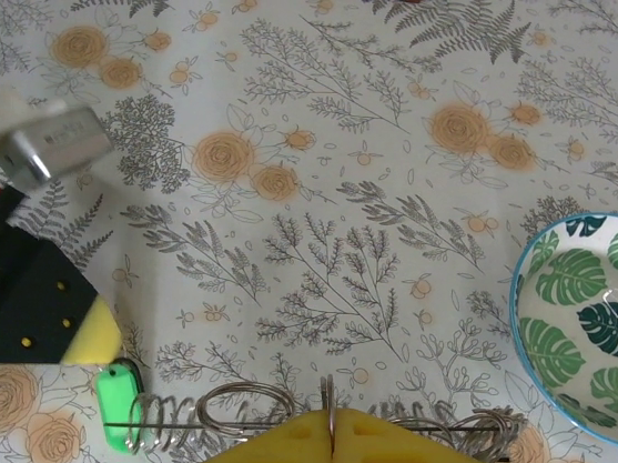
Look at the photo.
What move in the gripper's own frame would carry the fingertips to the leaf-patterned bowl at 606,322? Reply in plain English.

Using the gripper's own axes, the move from the fingertips to the leaf-patterned bowl at 606,322 is 17.4 cm to the right, 7.2 cm down and 15.5 cm forward.

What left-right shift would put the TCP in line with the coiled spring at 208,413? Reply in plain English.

To be in line with the coiled spring at 208,413, the fingertips should slide 6.7 cm to the left.

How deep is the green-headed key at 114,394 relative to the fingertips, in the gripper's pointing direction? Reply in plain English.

The green-headed key at 114,394 lies ahead of the gripper tips, along the gripper axis, by 11.1 cm.

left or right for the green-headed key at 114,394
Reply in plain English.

The side of the gripper that the green-headed key at 114,394 is on is the left.

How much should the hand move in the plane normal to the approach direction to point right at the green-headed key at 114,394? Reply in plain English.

In the gripper frame, pointing the fingers straight at the green-headed key at 114,394 calls for a shift of 11.3 cm to the left and 8.8 cm down.

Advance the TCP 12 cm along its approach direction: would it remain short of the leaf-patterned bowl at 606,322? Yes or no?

Yes.

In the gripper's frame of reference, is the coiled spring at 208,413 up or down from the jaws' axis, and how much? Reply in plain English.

The up/down move of the end effector in its own frame that lines it up with the coiled spring at 208,413 is 10.6 cm down.

